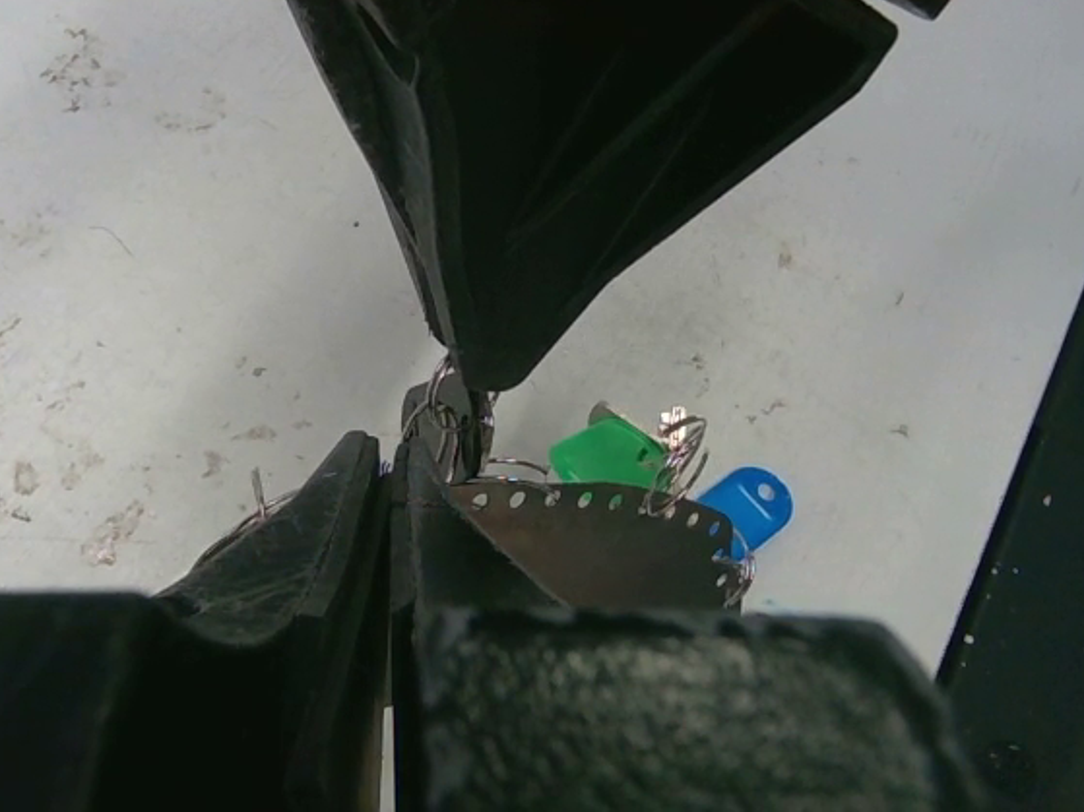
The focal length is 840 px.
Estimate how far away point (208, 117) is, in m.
0.302
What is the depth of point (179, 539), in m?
0.246
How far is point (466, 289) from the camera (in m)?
0.123
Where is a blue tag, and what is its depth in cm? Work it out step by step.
Location: (751, 497)
Endpoints: (730, 476), (770, 537)
Apparent span = √((770 - 730)² + (537 - 476)²) = 73 px
Real span ≈ 2.2 cm
Depth = focal length · real span / apparent span = 840 · 2.2 / 73 = 25.3 cm
